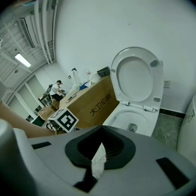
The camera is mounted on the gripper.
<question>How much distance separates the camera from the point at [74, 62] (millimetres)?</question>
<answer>1370 millimetres.</answer>
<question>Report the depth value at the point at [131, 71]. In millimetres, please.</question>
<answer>305 millimetres.</answer>
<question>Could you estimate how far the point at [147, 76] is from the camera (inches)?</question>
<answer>9.6 inches.</answer>
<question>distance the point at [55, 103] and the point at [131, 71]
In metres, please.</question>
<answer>3.718 metres.</answer>
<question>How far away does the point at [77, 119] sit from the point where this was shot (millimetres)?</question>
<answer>199 millimetres.</answer>
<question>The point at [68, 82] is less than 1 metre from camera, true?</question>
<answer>No.</answer>
